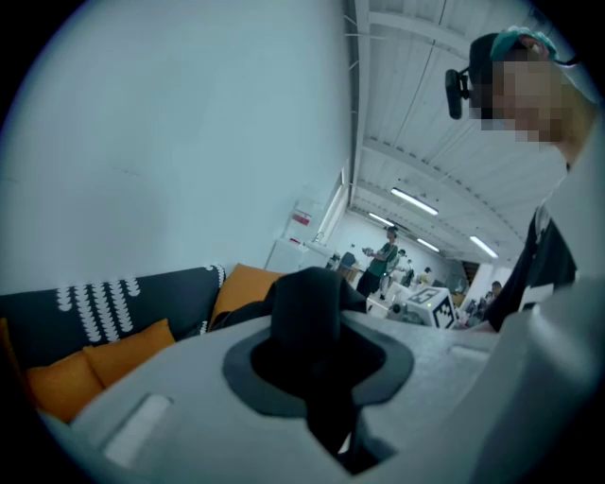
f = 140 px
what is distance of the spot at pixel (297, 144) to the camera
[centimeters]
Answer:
about 104.5 cm
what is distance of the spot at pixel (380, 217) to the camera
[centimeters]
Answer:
about 511.9 cm
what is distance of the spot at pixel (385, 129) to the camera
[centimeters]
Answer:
about 198.1 cm
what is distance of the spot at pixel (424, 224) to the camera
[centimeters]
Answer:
about 449.5 cm
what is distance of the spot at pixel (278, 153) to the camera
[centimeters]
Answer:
about 90.5 cm
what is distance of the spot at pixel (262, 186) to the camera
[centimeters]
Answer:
about 92.6 cm
